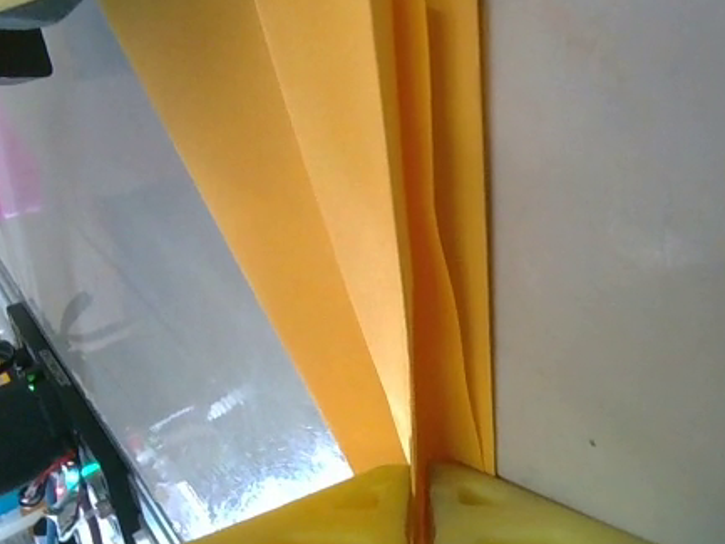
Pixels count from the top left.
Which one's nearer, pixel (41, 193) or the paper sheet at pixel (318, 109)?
The paper sheet at pixel (318, 109).
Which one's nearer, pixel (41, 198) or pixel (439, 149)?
Pixel (439, 149).
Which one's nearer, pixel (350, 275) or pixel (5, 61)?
Pixel (350, 275).
